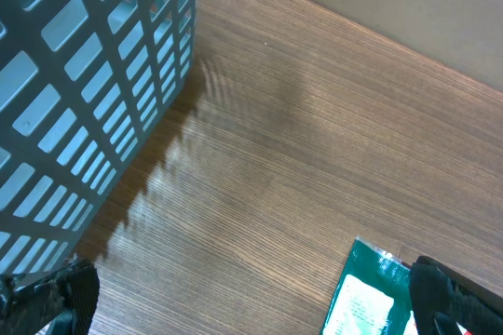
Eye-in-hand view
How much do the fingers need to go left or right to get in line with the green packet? 11.5 centimetres right
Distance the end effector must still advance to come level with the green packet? 13.9 centimetres
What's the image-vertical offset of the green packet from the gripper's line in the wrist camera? 18.5 centimetres down
